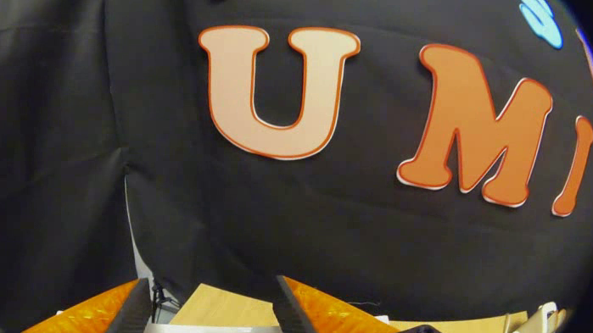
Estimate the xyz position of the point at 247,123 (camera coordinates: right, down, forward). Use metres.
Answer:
(-0.105, -0.108, 0.583)

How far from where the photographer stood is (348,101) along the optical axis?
510mm

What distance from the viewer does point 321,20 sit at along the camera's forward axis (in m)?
0.467

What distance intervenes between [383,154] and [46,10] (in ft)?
2.770

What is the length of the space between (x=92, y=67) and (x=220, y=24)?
0.377 metres

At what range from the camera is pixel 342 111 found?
520 millimetres

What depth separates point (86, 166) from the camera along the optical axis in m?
0.568

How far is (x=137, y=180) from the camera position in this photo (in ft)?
2.459

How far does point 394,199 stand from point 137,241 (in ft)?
2.893

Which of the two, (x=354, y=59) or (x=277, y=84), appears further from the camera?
(x=277, y=84)

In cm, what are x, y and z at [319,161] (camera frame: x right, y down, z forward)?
(4.9, -1.2, 56.8)

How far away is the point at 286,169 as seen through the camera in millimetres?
597

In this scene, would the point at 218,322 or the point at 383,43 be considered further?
the point at 218,322

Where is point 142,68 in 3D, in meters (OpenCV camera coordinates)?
(-0.393, -0.310, 0.596)

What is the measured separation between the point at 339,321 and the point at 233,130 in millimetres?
550

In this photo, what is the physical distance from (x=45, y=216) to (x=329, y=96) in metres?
0.730

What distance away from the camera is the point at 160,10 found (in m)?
0.537

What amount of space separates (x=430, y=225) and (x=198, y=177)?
2.018 ft

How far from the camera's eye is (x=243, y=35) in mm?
514

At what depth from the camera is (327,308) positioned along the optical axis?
0.112m
